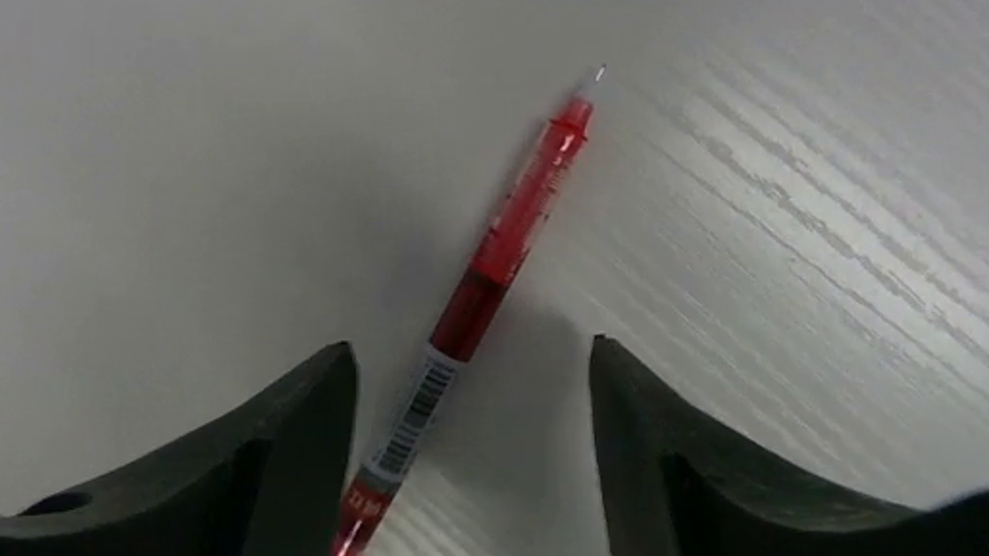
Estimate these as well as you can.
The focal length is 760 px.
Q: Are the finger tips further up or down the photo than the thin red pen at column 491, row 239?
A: down
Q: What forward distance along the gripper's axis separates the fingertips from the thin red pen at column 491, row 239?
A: about 2.3 centimeters
